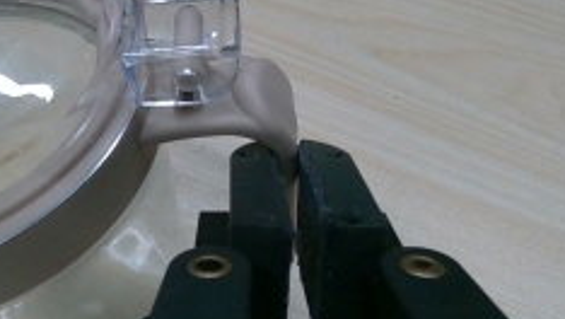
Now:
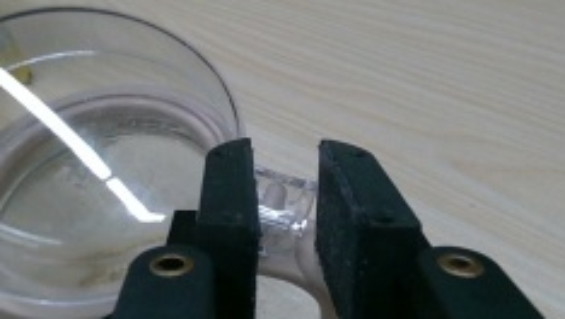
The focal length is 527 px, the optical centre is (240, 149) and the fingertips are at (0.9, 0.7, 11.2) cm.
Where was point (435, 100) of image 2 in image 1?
out of view
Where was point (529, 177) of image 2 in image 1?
[456, 61]
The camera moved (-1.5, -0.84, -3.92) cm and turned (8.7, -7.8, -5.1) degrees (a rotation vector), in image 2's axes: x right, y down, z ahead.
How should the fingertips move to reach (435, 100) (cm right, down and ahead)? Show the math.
Same point in image 1: out of view, so can't triangulate
Estimated depth ≈ 29.6 cm
Right of the camera = (x - centre x) × depth / focal length = (435 - 240) × 29.6 / 527 = 11.0 cm
Down from the camera = (y - centre y) × depth / focal length = (100 - 149) × 29.6 / 527 = -2.8 cm
From the fingertips = (right, down, depth) - fingertips = (11.0, -2.8, 29.6) - (0.9, 0.7, 11.2) = (10.1, -3.5, 18.4) cm
Is that point where the fingertips would close? no
